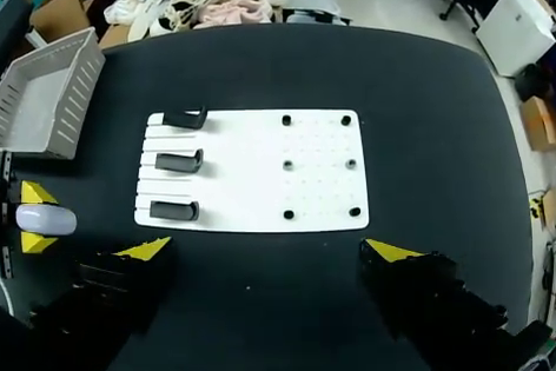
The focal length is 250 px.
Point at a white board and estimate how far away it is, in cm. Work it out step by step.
Position in the image: (244, 187)
Endpoints: (251, 111), (251, 231)
Size in the image = 231 - 111 = 120 px
Real size ~ 15.6 cm
Depth = focal length * real size / size in the image = 250 * 15.6 / 120 = 32.5 cm
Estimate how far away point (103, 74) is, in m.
0.39
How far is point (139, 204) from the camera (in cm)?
29.4
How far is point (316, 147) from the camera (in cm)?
31.3
